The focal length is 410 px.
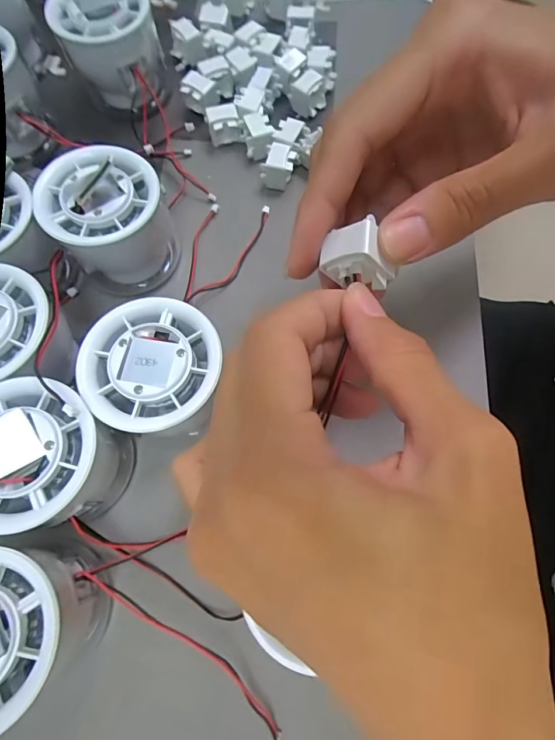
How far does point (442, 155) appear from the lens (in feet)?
0.518

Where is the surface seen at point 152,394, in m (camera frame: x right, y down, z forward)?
(-0.049, 0.010, 0.164)

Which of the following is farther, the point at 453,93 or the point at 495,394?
the point at 495,394

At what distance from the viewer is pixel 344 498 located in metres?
0.079

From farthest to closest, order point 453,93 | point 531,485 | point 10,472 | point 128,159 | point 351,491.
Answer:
point 531,485 > point 128,159 > point 10,472 > point 453,93 > point 351,491

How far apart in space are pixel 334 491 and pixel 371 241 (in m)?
0.081

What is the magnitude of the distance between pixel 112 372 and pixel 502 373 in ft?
1.323

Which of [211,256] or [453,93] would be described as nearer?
[453,93]

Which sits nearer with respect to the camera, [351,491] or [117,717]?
[351,491]

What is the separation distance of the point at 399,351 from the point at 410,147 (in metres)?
0.095

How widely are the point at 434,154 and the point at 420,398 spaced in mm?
111

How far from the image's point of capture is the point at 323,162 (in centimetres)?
12.4

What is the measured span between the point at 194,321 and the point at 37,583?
0.111m

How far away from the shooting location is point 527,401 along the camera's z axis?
0.401 m

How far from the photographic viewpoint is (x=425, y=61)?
0.111 m

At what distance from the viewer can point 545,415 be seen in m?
0.386

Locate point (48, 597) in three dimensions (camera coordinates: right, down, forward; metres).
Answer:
(-0.079, 0.079, 0.146)

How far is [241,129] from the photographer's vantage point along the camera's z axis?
262 millimetres

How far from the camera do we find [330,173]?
4.86 inches

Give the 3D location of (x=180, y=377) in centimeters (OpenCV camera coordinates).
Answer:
(-3.9, 0.3, 16.7)

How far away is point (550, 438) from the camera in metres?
0.370

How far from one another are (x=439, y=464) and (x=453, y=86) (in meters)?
0.112

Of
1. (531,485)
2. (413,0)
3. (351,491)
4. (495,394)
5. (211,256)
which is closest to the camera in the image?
(351,491)
